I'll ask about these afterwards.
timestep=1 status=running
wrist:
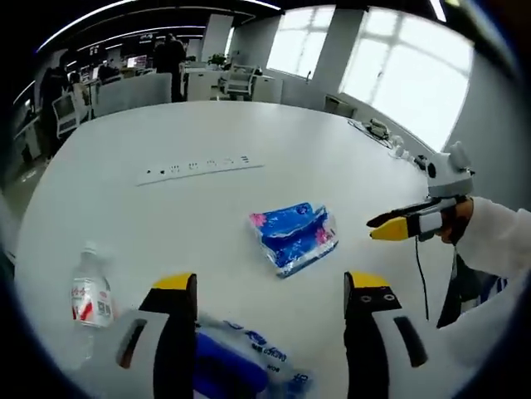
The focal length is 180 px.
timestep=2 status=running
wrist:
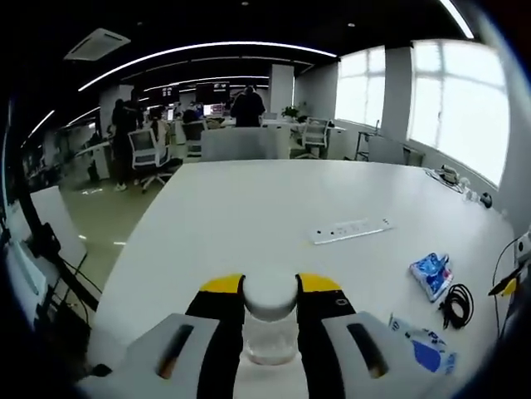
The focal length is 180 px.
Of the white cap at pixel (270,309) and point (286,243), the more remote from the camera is point (286,243).
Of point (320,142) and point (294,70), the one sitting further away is point (294,70).
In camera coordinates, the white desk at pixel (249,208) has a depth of 475 millimeters.
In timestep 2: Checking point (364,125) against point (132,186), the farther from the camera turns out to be point (364,125).
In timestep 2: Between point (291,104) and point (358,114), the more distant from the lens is point (291,104).
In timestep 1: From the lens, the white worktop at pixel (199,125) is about 507 millimeters away.
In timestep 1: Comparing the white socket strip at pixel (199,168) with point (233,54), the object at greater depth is point (233,54).
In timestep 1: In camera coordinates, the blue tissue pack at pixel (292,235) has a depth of 249 millimeters.
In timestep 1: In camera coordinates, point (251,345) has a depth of 144 millimeters.
